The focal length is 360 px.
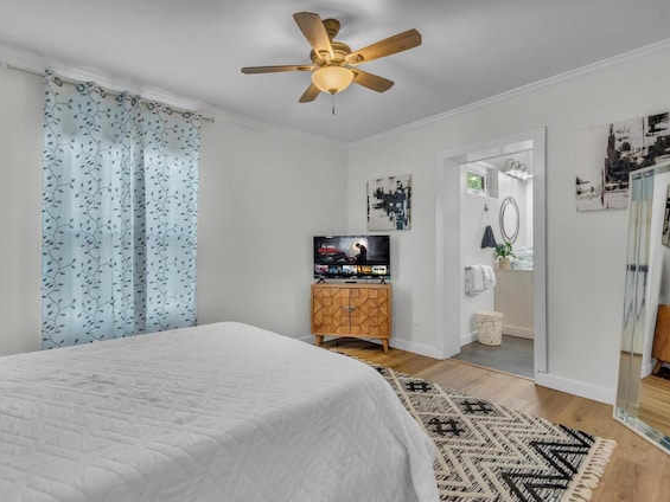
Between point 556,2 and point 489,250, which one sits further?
point 489,250

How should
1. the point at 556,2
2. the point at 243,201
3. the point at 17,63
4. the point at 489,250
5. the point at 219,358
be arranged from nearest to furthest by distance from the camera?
the point at 219,358 < the point at 556,2 < the point at 17,63 < the point at 243,201 < the point at 489,250

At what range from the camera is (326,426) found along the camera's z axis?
1192 millimetres

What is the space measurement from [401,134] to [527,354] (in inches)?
109

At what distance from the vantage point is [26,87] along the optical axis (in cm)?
243

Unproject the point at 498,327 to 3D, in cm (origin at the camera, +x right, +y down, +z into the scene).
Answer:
(194, 91, 426)

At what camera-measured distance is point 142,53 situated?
7.94 ft

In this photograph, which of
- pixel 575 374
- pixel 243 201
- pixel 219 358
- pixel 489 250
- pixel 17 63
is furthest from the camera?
pixel 489 250

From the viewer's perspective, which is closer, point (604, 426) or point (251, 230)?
point (604, 426)

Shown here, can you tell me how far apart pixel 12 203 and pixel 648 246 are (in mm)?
4183

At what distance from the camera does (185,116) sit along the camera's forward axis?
122 inches

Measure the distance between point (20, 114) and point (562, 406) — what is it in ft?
14.2

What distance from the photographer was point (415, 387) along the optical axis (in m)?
2.87

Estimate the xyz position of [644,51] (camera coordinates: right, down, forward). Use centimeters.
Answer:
(210, -136, 246)

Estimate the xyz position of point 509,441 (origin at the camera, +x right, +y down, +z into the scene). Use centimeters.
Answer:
(102, 111, 210)

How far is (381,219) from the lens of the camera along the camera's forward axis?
4.21 meters

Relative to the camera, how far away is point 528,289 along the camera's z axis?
15.3ft

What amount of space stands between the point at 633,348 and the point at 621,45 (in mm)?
2019

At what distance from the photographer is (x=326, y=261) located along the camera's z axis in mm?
4132

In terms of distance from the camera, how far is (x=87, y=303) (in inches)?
100

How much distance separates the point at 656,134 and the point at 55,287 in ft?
13.8

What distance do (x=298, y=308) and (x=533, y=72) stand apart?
312cm

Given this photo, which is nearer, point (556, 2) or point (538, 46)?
point (556, 2)
